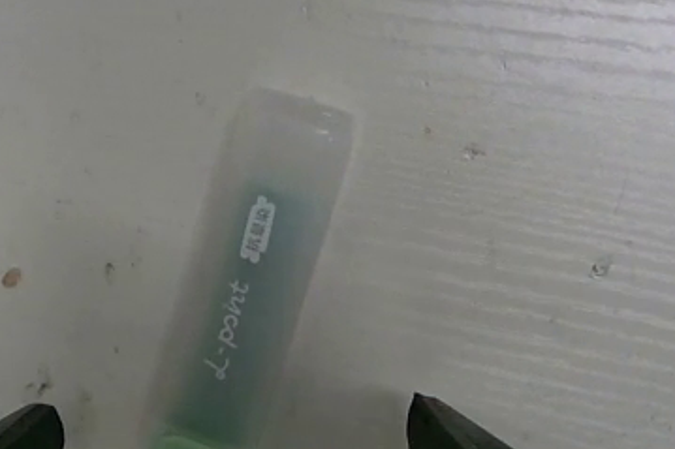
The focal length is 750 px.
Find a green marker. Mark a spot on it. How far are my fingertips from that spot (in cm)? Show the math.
Where the fingertips would meet: pixel (232, 416), depth ~ 14.9 cm
Green marker: pixel (286, 151), depth ~ 15.8 cm
Ahead = object depth - fingertip depth = 15.8 - 14.9 = 0.9 cm
Right of the fingertips ~ 1.1 cm
Down from the fingertips ~ -5.5 cm
Distance = sqrt(ahead**2 + right**2 + down**2) = sqrt(0.9**2 + 1.1**2 + (-5.5)**2) = 5.7 cm
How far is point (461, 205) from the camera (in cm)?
15.4
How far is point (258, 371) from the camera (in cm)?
16.7
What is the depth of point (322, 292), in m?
0.163
